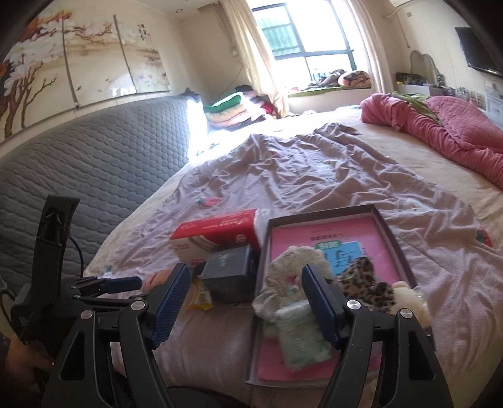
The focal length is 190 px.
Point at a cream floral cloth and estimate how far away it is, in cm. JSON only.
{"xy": [292, 267], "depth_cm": 23.2}
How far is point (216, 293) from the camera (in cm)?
29.4
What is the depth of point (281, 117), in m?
2.383
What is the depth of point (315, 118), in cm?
133.2
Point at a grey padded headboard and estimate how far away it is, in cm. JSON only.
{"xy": [88, 166], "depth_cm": 60.0}
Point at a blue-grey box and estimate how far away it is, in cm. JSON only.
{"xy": [229, 273], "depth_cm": 27.1}
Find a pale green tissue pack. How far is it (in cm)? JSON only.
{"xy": [301, 333], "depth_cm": 17.3}
